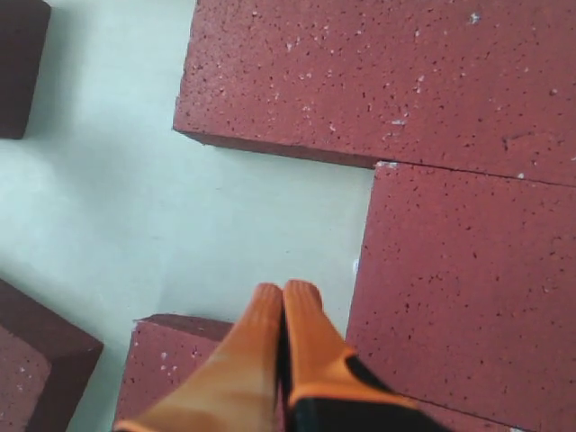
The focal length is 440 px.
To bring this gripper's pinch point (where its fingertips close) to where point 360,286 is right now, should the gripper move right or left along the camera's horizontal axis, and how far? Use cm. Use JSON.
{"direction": "right", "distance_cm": 4.0}

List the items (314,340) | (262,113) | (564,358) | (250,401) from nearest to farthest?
1. (250,401)
2. (314,340)
3. (564,358)
4. (262,113)

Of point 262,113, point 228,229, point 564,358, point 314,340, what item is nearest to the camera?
point 314,340

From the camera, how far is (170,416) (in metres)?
0.061

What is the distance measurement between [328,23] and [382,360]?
0.618ft

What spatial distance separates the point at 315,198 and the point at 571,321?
6.16 inches

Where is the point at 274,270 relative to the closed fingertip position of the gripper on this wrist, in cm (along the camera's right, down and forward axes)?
(-0.8, 1.8, 18.3)

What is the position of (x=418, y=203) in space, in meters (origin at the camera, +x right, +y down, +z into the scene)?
(0.070, 0.004, 0.235)

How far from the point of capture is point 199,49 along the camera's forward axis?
275 millimetres

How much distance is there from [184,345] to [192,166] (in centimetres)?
12.7

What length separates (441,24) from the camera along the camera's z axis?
9.48 inches

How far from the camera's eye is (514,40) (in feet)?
0.757

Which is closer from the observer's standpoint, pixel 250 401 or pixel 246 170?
pixel 250 401

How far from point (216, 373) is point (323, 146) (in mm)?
188

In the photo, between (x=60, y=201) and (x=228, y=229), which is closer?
(x=228, y=229)

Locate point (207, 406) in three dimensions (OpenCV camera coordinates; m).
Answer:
(-0.011, 0.030, 0.064)

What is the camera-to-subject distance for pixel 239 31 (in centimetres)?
27.0

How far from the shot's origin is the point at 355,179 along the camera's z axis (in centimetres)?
29.5

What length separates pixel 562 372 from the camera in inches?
8.33

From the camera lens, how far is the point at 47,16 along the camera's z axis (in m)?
0.369

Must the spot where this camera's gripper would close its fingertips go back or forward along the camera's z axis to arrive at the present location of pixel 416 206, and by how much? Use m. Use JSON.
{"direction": "forward", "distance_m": 0.115}

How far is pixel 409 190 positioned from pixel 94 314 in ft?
0.815

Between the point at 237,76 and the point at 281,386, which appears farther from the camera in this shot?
the point at 237,76

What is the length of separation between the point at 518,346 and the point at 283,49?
20.2 centimetres

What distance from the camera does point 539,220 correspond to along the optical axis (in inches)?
8.65

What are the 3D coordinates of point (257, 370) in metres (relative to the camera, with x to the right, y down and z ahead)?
(-0.005, 0.029, 0.075)

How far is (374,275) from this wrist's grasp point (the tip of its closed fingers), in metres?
0.127
